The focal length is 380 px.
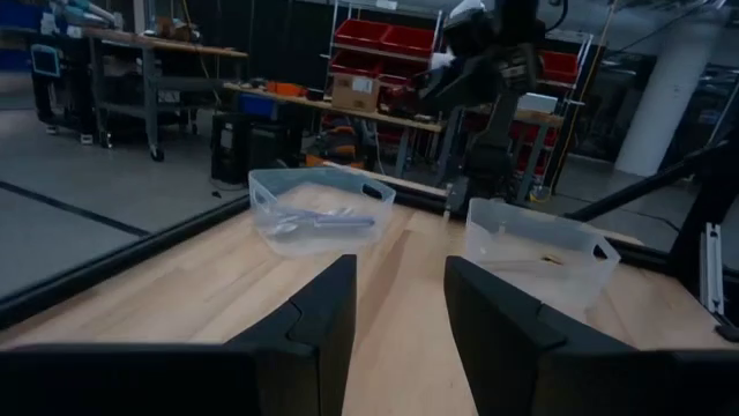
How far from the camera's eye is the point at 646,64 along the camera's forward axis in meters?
4.568

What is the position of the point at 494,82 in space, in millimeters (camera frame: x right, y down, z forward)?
(155, -162, 469)

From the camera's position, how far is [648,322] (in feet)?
1.612

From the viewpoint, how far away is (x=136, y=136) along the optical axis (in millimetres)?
3614

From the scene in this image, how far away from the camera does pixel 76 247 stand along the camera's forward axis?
1.856 meters

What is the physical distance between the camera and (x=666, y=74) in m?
4.516

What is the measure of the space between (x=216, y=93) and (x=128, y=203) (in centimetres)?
160.9

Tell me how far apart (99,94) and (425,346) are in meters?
3.930

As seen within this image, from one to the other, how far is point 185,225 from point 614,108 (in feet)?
18.522

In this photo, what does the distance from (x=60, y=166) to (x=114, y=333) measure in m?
3.247

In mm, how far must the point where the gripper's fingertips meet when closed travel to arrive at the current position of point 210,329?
292

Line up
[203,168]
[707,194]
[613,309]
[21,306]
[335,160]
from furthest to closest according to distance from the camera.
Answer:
[203,168]
[335,160]
[707,194]
[613,309]
[21,306]

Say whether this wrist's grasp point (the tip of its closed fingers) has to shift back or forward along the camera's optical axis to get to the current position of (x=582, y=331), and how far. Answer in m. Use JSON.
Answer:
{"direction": "back", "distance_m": 0.046}

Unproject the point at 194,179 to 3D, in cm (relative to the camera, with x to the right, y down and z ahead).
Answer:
(-141.5, -25.4, 297.1)

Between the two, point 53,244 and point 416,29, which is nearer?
point 53,244

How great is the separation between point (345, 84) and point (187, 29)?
2.083 m

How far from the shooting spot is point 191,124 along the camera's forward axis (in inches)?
159.86

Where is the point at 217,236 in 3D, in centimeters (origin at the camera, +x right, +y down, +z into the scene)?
(-20.8, 3.3, 50.4)

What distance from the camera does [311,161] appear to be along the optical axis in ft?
9.103

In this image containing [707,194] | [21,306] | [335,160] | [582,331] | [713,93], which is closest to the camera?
[582,331]

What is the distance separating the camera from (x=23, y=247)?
1.781 metres

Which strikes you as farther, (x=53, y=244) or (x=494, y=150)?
(x=53, y=244)

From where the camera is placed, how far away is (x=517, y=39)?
0.469 meters

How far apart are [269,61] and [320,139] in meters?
2.012

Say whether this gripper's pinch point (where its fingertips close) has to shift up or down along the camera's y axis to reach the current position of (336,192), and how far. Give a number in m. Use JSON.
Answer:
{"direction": "up", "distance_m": 0.058}

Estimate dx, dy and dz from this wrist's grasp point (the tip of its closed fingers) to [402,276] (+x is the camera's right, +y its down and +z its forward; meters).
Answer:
(0.030, 0.066, 0.381)

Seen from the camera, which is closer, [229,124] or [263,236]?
[263,236]
